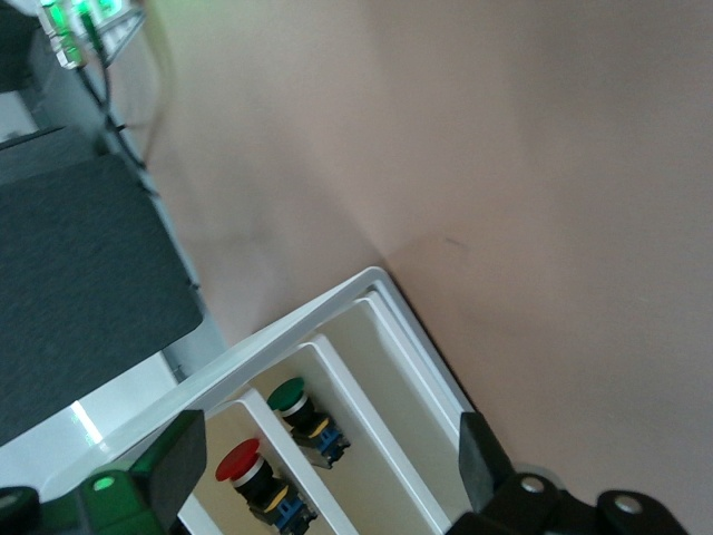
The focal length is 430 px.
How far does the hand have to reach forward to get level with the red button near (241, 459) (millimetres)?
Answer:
142 mm
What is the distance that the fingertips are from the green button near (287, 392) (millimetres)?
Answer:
217 mm
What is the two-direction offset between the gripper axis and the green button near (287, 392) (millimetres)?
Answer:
Left by 52 mm; down by 59 mm
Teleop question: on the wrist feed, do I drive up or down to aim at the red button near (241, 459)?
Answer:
Down
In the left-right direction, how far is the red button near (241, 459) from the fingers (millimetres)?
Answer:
Left by 77 mm
